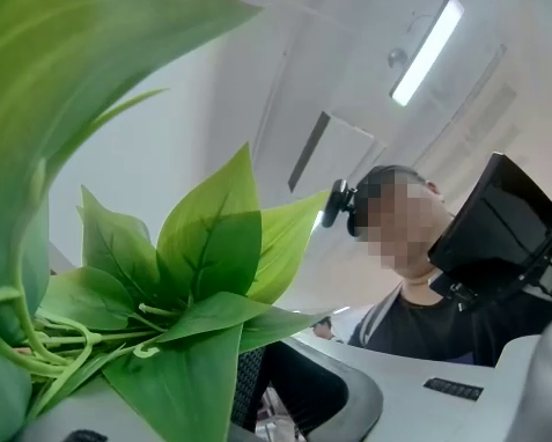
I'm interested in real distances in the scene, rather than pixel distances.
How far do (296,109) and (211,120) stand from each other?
0.808m

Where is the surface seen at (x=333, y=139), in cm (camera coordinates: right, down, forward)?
(52.7, -75.6, 153.6)

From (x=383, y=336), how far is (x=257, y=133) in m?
1.902

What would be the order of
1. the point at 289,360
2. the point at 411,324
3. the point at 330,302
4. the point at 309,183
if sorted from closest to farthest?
the point at 289,360
the point at 411,324
the point at 309,183
the point at 330,302

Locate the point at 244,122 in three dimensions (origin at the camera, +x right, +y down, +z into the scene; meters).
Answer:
(-0.298, -0.985, 1.638)

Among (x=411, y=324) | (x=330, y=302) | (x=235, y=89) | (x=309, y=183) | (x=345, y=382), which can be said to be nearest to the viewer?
(x=345, y=382)

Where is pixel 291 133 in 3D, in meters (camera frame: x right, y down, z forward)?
(0.154, -0.888, 1.719)

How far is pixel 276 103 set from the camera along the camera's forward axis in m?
1.491

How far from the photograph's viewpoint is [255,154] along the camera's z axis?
191.0cm

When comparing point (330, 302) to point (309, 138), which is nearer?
point (309, 138)

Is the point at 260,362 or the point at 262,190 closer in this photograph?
the point at 260,362

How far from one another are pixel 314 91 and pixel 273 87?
0.361m

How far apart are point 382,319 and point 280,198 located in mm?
2151

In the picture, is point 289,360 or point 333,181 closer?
point 289,360

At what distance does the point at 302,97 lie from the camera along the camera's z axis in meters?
1.472

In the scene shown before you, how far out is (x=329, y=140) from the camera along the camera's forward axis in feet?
5.057

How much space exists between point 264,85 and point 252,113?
291 millimetres

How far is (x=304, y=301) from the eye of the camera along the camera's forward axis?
4010 millimetres

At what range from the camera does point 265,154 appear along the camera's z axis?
190.6 cm

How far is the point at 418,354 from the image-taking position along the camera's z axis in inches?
7.07

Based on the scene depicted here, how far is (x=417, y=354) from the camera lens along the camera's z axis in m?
0.181

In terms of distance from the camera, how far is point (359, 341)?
0.984ft

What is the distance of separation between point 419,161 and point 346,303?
12.925 feet
